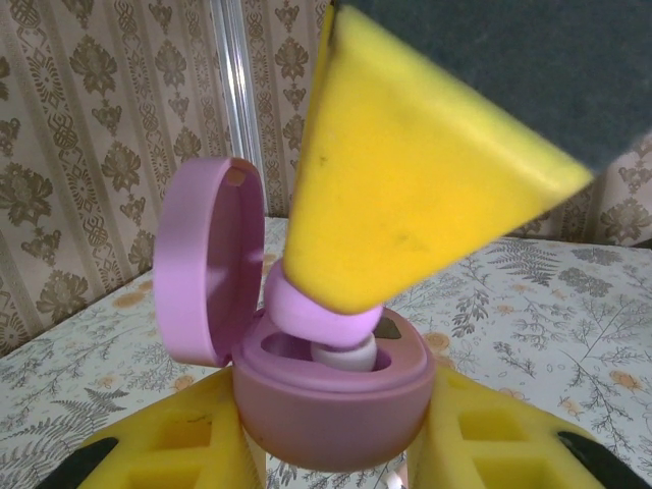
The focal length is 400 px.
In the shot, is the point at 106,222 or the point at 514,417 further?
the point at 106,222

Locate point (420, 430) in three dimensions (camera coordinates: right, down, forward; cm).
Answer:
(1.6, 3.3, 6.9)

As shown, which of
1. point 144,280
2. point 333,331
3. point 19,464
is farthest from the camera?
point 144,280

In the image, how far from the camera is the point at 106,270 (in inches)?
22.23

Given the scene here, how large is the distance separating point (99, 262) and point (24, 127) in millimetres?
191

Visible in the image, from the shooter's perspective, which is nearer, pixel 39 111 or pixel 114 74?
pixel 39 111

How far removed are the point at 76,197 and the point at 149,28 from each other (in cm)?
28.2

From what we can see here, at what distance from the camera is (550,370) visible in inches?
14.29

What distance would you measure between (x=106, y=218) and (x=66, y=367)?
0.224 m

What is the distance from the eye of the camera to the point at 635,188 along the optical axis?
0.597m

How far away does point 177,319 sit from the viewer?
0.201 feet

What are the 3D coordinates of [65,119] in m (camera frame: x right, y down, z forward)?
(-0.332, -0.158, 0.494)

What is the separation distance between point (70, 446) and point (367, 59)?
0.397 meters

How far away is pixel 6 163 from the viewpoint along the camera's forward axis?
1.440 ft

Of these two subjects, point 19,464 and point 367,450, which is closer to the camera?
point 367,450

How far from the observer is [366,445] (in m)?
0.062

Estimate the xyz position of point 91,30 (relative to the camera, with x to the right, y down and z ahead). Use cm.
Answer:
(-31.1, -28.1, 51.3)

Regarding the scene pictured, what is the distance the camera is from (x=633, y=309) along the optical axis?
0.440m

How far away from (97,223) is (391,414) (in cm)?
59.1

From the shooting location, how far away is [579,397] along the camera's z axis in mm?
332

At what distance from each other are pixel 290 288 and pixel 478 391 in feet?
0.135

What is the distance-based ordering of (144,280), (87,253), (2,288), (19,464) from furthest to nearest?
(144,280)
(87,253)
(2,288)
(19,464)

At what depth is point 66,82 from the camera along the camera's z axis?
491 mm
